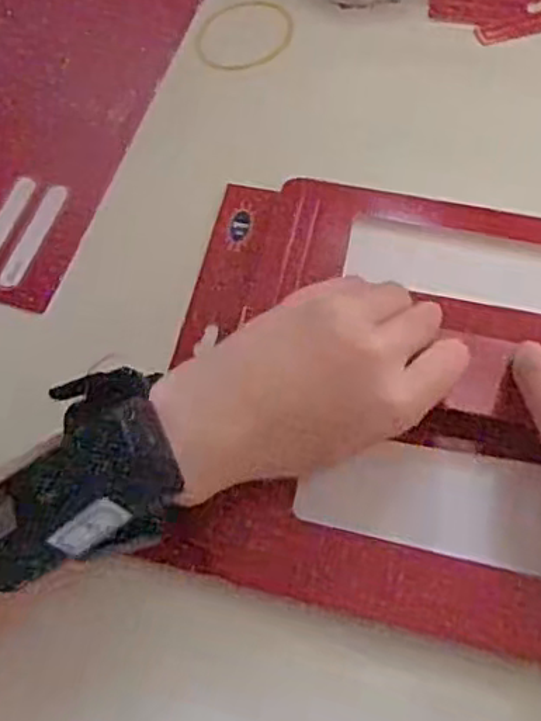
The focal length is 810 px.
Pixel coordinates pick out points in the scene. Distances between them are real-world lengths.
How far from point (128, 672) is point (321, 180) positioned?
247 mm

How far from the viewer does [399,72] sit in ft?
1.523

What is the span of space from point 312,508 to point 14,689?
0.137 m

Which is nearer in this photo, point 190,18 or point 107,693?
point 107,693

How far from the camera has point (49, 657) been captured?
357mm

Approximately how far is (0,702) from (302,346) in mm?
184

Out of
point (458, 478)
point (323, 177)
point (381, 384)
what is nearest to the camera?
point (381, 384)

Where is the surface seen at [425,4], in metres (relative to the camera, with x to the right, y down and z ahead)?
(0.098, -0.222, 0.479)

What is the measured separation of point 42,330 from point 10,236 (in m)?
0.057

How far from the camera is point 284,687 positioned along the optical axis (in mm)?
381

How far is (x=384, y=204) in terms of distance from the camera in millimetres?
425

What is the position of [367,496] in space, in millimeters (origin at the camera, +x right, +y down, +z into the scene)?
(40, 54, 357)

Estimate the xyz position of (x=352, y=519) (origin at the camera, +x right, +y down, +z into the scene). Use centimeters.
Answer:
(3.4, 6.4, 35.8)

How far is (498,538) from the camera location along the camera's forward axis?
349mm

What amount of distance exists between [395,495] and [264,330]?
0.307 feet

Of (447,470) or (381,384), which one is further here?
(447,470)

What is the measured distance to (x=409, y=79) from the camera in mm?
464

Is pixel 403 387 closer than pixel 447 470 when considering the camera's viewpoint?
Yes

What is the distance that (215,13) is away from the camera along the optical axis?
47.3 cm

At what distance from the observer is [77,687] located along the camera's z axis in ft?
1.188

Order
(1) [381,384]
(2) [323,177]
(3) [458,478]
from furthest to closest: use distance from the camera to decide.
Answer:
(2) [323,177], (3) [458,478], (1) [381,384]

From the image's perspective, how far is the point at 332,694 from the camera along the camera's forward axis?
38.1 centimetres

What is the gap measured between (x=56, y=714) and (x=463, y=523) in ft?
0.595
